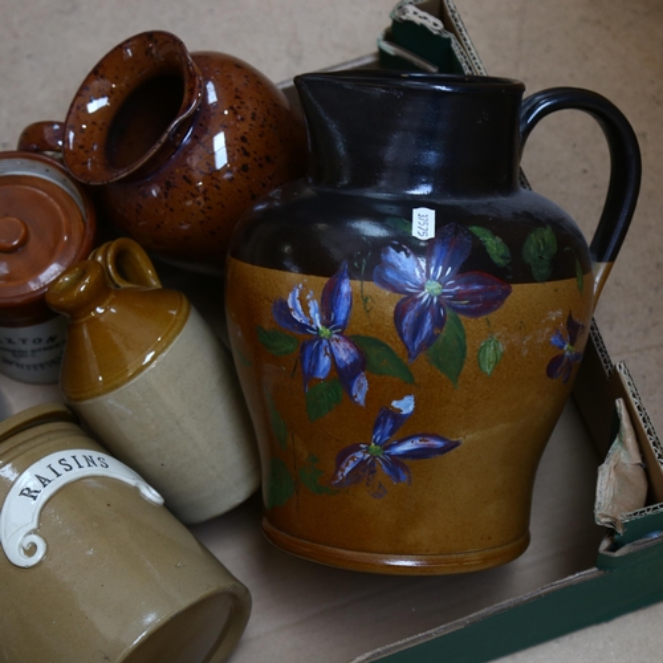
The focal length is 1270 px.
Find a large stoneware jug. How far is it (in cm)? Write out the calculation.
Location: (417, 318)
Edge pixels: (369, 569), (460, 80)
Size in the image = sqrt((460 - 369)^2 + (569 - 80)^2) = 497 px
Real size: about 31.4 cm
Depth = focal length * real size / size in the image = 1270 * 31.4 / 497 = 80.2 cm
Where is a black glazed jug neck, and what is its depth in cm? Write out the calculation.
Location: (411, 131)
Edge pixels: (308, 123), (517, 142)
Size in the image = sqrt((517 - 308)^2 + (142 - 123)^2) = 210 px
Real size: about 13.2 cm
Depth = focal length * real size / size in the image = 1270 * 13.2 / 210 = 79.8 cm
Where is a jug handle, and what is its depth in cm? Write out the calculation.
Location: (618, 167)
Edge pixels: (570, 88), (597, 300)
Size in the image = sqrt((597 - 570)^2 + (300 - 88)^2) = 214 px
Real size: about 14.6 cm
Depth = focal length * real size / size in the image = 1270 * 14.6 / 214 = 86.6 cm
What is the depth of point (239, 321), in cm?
83.1
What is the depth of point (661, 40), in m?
1.15
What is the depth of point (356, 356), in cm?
78.0
